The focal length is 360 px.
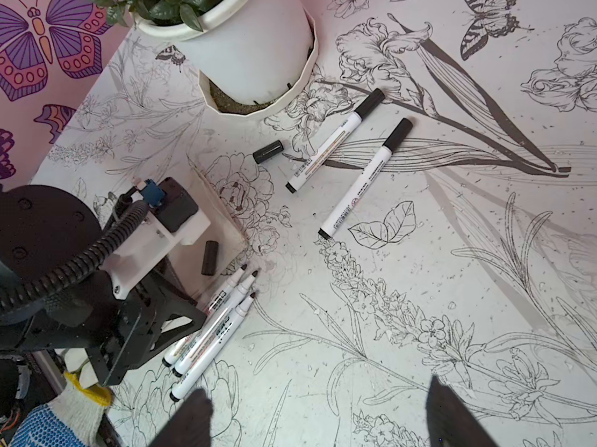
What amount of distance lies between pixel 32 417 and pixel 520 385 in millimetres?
501

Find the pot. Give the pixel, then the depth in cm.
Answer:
(246, 39), 34.5 cm

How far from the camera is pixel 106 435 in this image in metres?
0.413

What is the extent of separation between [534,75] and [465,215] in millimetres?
142

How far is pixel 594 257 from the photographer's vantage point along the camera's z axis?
27.0cm

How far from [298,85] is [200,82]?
0.455 ft

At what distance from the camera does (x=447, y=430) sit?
0.082m

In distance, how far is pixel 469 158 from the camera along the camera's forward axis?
0.327 meters

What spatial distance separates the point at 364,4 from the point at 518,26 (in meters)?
0.174

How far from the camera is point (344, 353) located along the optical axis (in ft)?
1.079

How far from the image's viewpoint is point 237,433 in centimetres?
35.0

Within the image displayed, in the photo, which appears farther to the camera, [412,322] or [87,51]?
[87,51]

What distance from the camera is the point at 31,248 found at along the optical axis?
0.196m

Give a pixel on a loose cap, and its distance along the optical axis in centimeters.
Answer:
[268, 151], 41.0 centimeters

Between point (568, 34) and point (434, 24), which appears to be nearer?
point (568, 34)

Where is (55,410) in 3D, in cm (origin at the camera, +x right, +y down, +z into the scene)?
(-27.0, 19.4, 43.2)

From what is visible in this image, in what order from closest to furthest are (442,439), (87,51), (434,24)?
(442,439)
(434,24)
(87,51)

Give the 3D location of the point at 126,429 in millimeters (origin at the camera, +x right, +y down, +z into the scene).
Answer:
(-179, 200, 402)

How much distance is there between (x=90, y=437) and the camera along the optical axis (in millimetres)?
406
